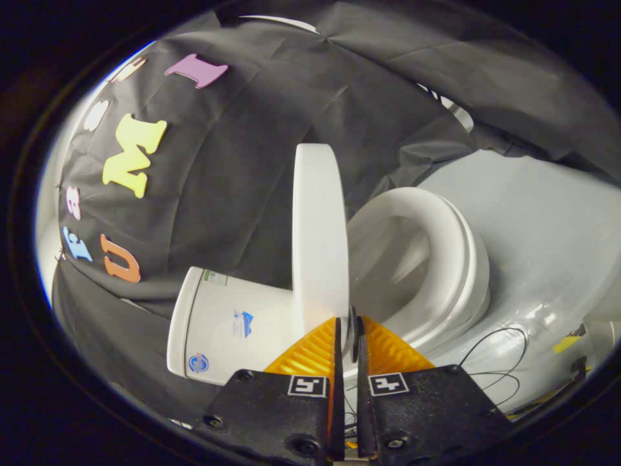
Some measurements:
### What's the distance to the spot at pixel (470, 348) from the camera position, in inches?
12.6

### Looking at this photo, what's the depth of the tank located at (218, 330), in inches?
16.1

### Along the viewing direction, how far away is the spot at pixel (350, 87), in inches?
26.2

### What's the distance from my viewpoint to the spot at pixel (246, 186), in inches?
35.8

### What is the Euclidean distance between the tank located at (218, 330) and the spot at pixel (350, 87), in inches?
42.1

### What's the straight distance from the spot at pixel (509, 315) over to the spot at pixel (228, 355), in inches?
26.1

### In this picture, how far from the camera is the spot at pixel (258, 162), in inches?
33.8

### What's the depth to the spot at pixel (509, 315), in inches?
10.8

